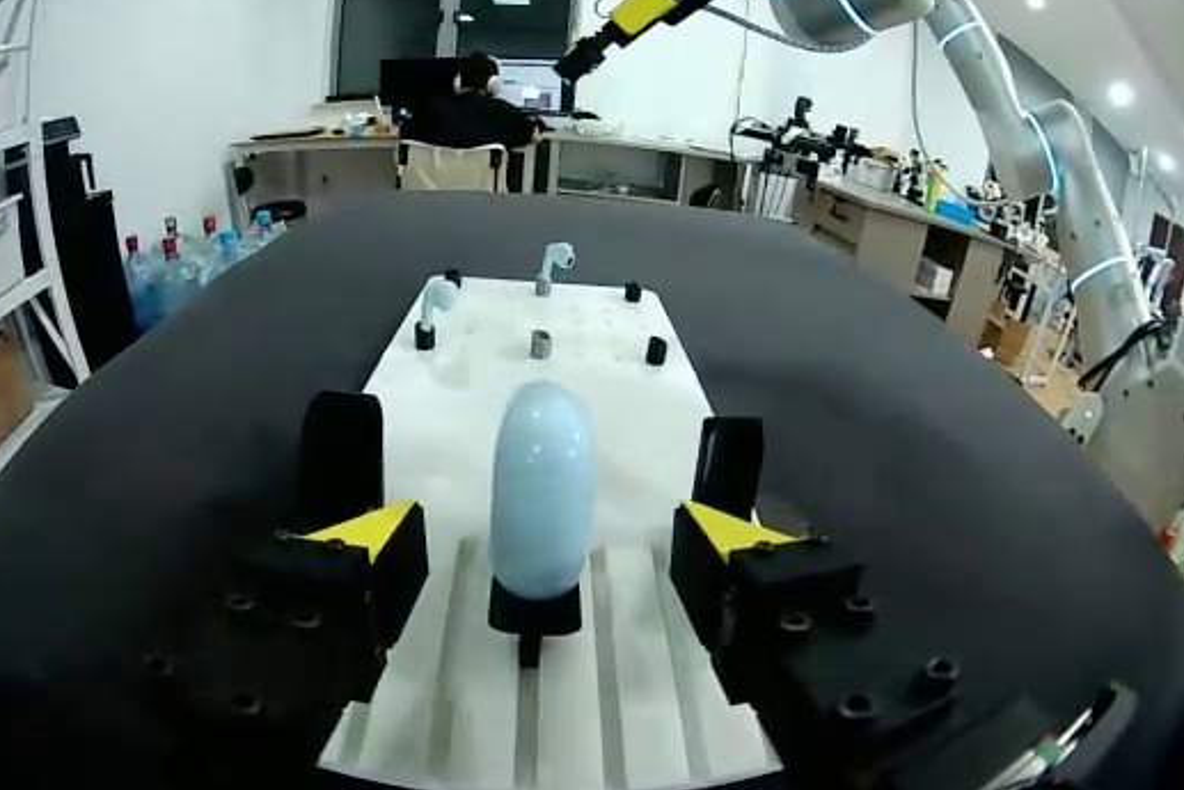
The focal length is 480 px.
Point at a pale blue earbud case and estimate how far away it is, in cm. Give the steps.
Location: (541, 482)
Edge pixels: (490, 487), (593, 491)
Span in the image = √((593 - 490)² + (491 - 487)²) = 103 px
Physical span ≈ 2.2 cm
Distance from the camera = focal length × physical span / span in the image = 480 × 2.2 / 103 = 10.3 cm
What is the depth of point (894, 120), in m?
2.301
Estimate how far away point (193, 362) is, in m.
0.220
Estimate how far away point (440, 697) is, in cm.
9.0
